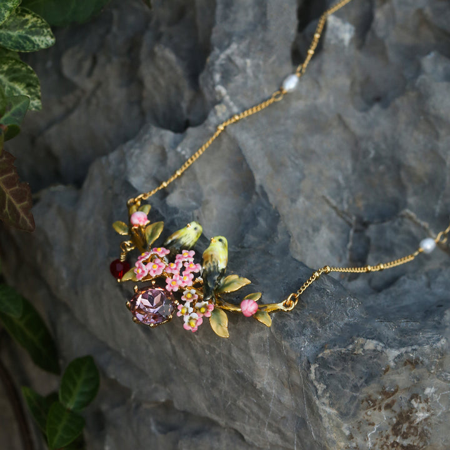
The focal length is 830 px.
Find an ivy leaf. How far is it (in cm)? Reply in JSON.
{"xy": [79, 384], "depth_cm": 24.4}
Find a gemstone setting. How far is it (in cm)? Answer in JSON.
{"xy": [152, 306], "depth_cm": 21.9}
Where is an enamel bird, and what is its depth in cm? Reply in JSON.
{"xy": [214, 265], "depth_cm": 21.8}
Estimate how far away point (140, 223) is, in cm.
23.0
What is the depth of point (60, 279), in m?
0.261
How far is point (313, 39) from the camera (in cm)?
27.1
